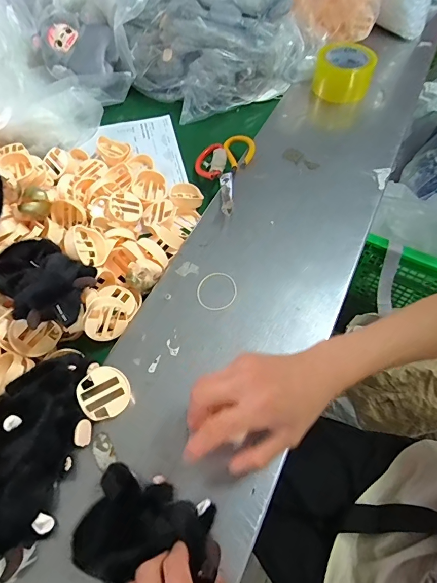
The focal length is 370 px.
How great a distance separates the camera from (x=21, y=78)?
65.4 cm

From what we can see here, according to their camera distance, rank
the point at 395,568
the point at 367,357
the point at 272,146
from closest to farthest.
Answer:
the point at 367,357 → the point at 395,568 → the point at 272,146

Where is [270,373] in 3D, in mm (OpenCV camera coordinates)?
(47, 74, 339)

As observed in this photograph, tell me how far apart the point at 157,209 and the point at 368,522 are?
51.5 centimetres

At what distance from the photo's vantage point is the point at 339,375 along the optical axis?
0.352 metres

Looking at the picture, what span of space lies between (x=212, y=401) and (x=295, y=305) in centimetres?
21.2

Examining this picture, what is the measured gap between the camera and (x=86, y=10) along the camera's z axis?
2.450 ft

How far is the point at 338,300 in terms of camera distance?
0.498 m

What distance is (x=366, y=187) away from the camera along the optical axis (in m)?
0.608

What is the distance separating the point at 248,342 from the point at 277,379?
0.137 metres

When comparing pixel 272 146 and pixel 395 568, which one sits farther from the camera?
pixel 272 146

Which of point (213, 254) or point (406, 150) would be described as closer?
point (213, 254)

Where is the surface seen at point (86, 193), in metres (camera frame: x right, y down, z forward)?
(-0.210, -0.157, 0.599)

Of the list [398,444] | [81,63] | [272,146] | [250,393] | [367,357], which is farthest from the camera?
[81,63]

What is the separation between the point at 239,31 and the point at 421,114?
0.687 metres

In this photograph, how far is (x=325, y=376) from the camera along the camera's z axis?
34.7 centimetres

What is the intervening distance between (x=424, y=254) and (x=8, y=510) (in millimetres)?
773

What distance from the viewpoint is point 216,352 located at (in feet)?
1.524

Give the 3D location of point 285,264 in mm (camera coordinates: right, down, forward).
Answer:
(94, -38, 531)

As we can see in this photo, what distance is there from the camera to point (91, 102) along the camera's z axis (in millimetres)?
712

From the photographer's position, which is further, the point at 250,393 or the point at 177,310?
the point at 177,310

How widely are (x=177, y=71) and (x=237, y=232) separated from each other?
1.375 feet

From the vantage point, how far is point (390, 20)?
0.816 m
